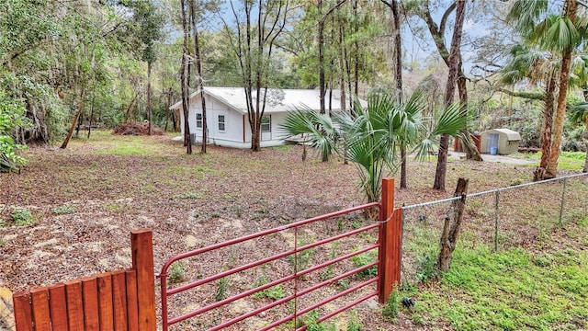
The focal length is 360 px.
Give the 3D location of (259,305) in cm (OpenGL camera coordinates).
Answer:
(-33, -136, -347)

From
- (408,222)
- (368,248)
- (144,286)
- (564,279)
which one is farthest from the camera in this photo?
(408,222)

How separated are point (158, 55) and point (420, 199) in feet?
39.0

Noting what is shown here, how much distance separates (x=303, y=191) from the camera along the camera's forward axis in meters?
8.38

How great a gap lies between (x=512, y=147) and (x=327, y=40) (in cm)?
951

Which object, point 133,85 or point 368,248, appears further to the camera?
point 133,85

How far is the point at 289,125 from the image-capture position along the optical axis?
597cm

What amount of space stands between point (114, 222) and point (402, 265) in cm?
434

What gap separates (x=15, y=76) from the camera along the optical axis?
19.4 ft

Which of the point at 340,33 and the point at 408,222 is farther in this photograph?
the point at 340,33

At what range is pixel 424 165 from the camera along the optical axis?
502 inches

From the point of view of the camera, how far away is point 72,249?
4461 mm

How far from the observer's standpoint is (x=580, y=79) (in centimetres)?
925

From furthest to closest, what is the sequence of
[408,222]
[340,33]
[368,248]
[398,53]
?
[340,33]
[398,53]
[408,222]
[368,248]

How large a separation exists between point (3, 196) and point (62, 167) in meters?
3.52

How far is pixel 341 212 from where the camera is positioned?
3014 mm

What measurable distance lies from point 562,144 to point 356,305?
18.2 m

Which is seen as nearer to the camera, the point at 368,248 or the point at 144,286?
the point at 144,286

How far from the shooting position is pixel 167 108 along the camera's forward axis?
26547mm

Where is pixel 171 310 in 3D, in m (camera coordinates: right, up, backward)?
(-1.15, -1.36, -3.35)

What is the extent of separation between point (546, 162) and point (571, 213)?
10.1ft

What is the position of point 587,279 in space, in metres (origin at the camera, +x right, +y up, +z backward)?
(3.41, -1.32, -4.14)

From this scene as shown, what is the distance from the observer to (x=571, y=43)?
7523 mm
